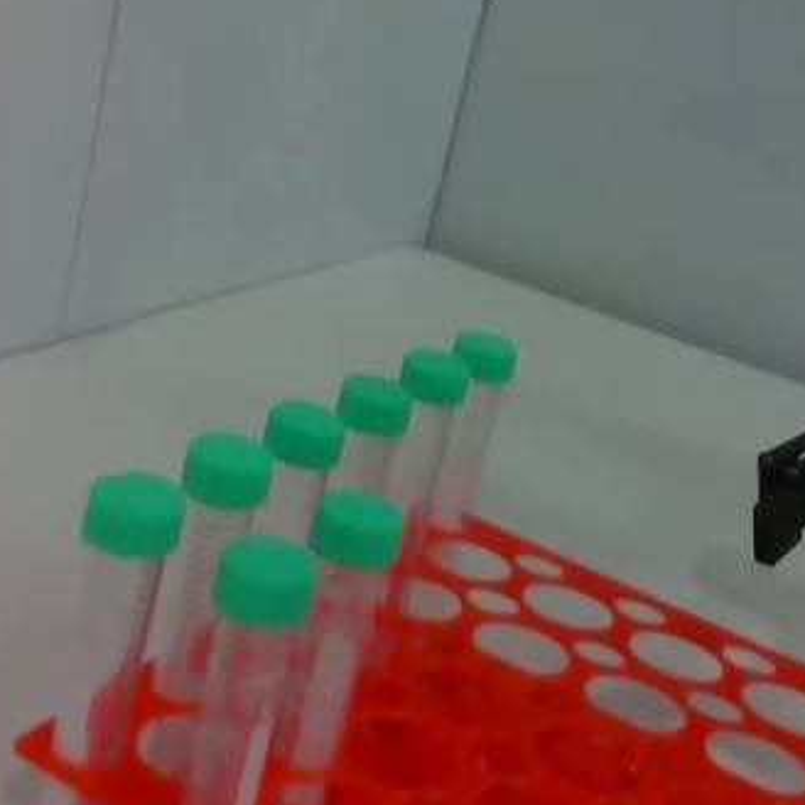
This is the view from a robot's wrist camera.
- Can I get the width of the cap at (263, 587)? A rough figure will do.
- 19 millimeters
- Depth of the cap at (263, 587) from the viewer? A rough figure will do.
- 300 millimeters
